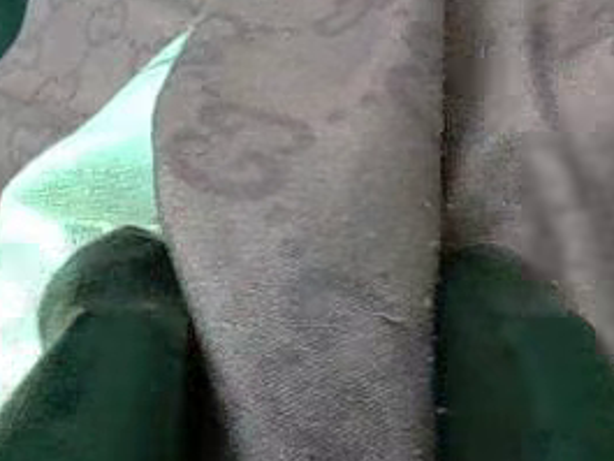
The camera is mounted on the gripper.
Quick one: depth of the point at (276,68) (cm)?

10.8 centimetres or so.

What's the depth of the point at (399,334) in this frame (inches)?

Around 3.1 inches.

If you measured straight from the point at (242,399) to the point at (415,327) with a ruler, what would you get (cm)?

Just about 1.6 centimetres.

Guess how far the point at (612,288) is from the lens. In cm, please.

Somewhere near 10.2 centimetres.

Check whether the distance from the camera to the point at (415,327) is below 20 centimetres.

yes

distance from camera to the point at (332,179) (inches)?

Approximately 3.4 inches.

